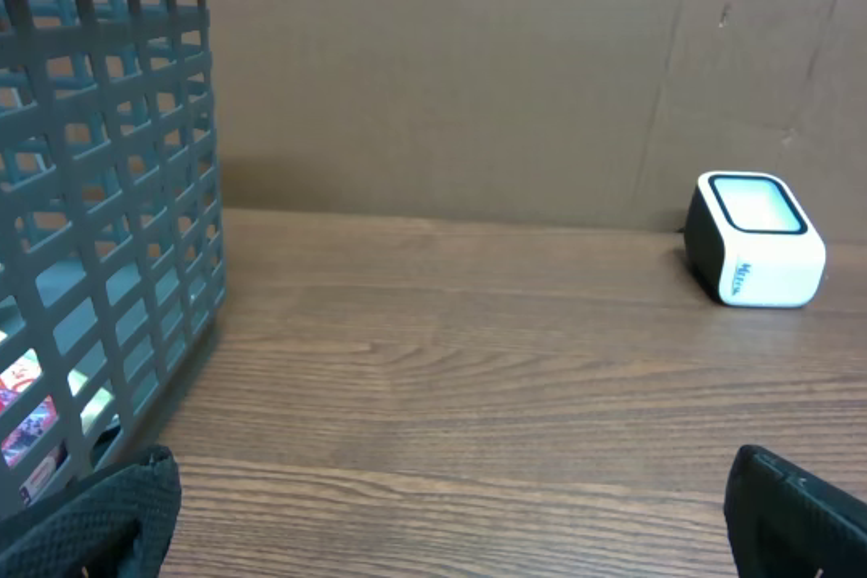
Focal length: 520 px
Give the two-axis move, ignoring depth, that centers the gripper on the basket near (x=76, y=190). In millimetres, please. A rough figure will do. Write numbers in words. left by one hundred thirty-six millimetres, up by twenty-one millimetres
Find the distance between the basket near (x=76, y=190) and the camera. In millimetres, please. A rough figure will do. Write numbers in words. one hundred ninety-two millimetres
